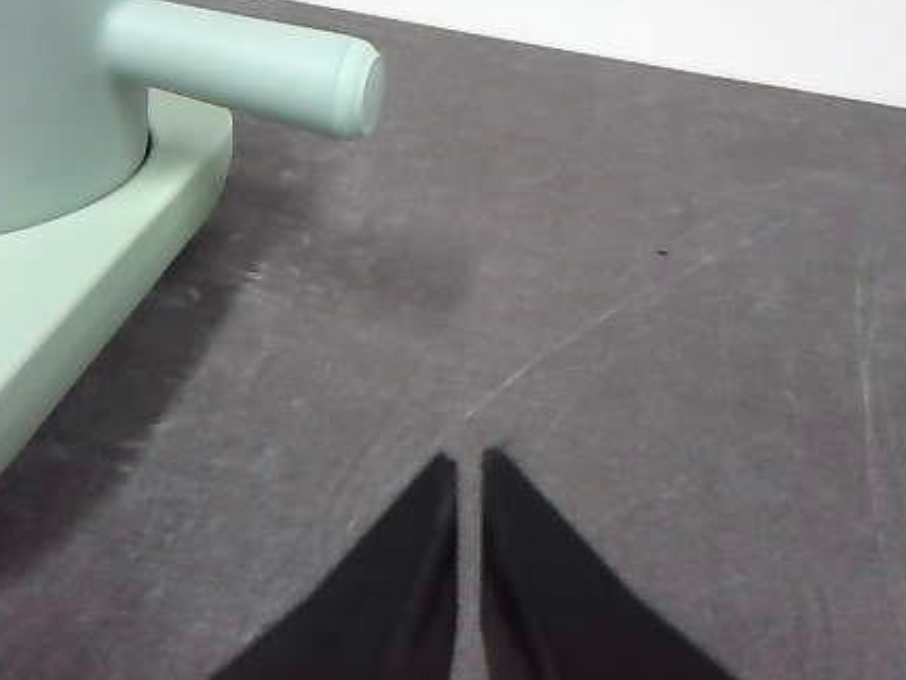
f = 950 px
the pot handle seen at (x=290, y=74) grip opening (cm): 3
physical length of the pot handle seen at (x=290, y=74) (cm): 9
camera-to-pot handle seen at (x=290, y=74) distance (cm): 28
